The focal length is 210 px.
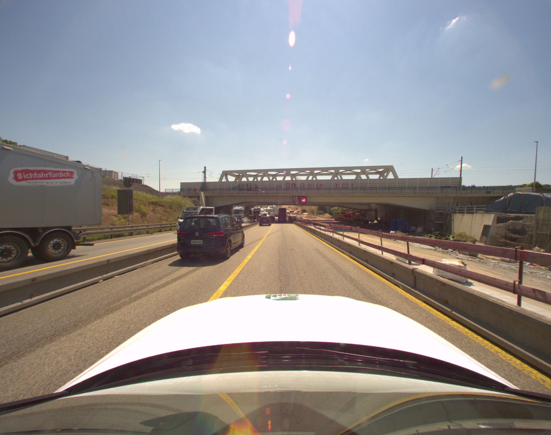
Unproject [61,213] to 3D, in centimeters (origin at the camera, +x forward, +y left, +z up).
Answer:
(744, 787, 9)

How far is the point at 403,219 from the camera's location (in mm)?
42313

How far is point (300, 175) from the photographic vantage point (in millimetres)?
69009

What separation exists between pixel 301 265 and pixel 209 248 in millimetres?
2850

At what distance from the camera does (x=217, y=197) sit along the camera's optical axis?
51.5 metres

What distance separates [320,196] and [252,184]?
24530 mm

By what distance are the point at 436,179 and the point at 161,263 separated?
2420 inches

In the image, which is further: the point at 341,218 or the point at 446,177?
the point at 341,218

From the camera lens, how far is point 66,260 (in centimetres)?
746

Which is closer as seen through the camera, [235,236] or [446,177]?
[235,236]

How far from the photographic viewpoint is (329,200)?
4515 centimetres

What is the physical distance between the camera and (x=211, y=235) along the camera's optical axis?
638cm

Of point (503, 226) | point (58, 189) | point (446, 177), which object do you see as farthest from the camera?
point (446, 177)

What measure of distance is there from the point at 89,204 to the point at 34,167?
2134 millimetres

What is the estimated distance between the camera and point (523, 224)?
2849 centimetres

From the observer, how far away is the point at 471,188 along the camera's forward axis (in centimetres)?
3767

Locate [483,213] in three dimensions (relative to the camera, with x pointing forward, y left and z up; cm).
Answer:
(3332, -3293, 50)

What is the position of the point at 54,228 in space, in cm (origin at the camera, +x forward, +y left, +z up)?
(765, 835, -44)

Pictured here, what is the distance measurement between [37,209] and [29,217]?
33 cm

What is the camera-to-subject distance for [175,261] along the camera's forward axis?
22.2 feet

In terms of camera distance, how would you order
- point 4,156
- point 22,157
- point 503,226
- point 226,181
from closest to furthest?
1. point 4,156
2. point 22,157
3. point 503,226
4. point 226,181

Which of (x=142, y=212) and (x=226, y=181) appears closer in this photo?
(x=142, y=212)

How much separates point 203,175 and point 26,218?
61.4 meters
